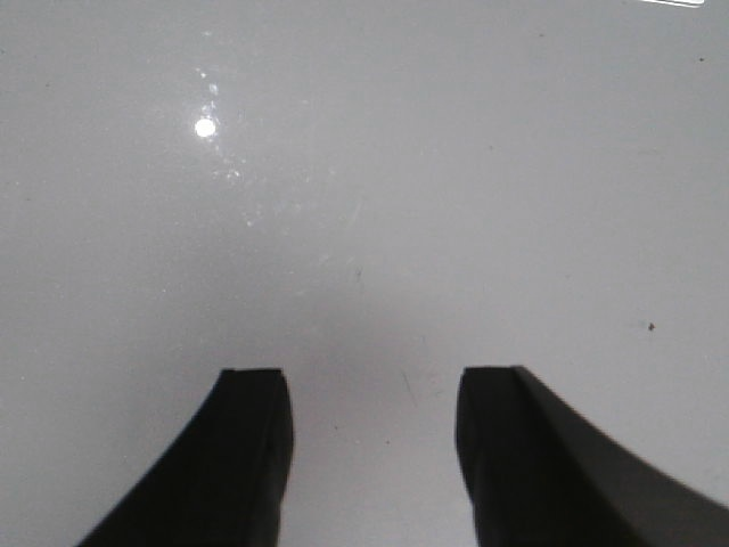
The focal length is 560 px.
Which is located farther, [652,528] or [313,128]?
[313,128]

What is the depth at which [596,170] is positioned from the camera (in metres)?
0.314

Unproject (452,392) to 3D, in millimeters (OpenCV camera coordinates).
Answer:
(44, 64, 271)

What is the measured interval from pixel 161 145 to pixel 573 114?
0.760 ft

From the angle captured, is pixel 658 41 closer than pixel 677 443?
No

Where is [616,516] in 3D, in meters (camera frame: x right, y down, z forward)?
(0.030, 0.030, 0.066)

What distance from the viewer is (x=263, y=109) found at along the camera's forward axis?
313 mm

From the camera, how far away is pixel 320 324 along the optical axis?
0.909ft

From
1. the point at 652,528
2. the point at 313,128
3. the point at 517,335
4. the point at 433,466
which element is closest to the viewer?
the point at 652,528

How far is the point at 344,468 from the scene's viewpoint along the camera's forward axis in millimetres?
257

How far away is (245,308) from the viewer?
10.93 inches

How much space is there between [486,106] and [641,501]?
0.282 meters

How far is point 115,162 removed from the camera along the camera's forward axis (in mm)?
298

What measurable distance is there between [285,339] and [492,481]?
197 mm

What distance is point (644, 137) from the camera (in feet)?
1.058

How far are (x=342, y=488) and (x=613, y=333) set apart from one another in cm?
15.4

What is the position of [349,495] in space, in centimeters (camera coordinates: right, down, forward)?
(-0.5, 10.6, 25.4)

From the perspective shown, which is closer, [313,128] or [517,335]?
[517,335]

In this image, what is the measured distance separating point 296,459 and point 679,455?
180 millimetres

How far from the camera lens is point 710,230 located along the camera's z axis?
1.005 ft

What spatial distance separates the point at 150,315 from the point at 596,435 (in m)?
0.234

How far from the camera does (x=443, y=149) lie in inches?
12.29

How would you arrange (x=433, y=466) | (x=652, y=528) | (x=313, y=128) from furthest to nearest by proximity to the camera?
(x=313, y=128)
(x=433, y=466)
(x=652, y=528)
